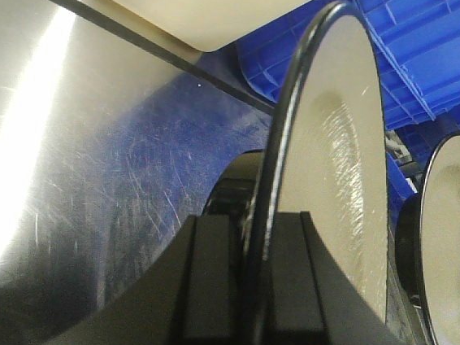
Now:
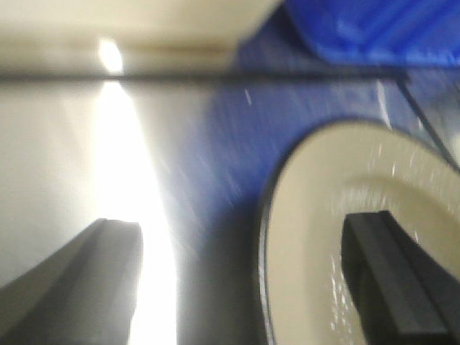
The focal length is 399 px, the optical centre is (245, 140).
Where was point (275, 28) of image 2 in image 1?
[227, 57]
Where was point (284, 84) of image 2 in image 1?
[221, 90]
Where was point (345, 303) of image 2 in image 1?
hidden
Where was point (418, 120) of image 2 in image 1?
hidden
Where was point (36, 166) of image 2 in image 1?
[82, 57]
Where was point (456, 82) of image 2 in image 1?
hidden
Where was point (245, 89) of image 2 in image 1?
[198, 81]
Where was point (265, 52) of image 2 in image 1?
[216, 67]
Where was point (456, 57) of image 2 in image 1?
hidden
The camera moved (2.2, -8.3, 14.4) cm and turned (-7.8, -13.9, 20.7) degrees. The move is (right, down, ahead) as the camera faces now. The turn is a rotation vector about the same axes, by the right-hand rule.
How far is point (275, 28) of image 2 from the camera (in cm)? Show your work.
In image 1: (227, 57)
Lens distortion: small
With the camera's turn undone = (227, 57) rotated by (7.8, 13.9, -20.7) degrees = (284, -7)
Disparity in y = -7 - 28 = -35 px
Pixels from centre = -7 - 140 = -147 px
Depth = (focal length · move down - pixels from centre · move ahead) / disparity = (399 · (-8.3) - (-147) · 14.4) / (-35) = (-3311.7 - (-2116.8)) / (-35) = -1194.9 / (-35) = 34.1 cm
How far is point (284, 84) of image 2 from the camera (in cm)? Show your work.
In image 1: (221, 90)
Lens distortion: small
With the camera's turn undone = (221, 90) rotated by (7.8, 13.9, -20.7) degrees = (290, 28)
Disparity in y = 28 - 84 = -56 px
Pixels from centre = 28 - 140 = -112 px
Depth = (focal length · move down - pixels from centre · move ahead) / disparity = (399 · (-8.3) - (-112) · 14.4) / (-56) = (-3311.7 - (-1612.8)) / (-56) = -1698.9 / (-56) = 30.3 cm
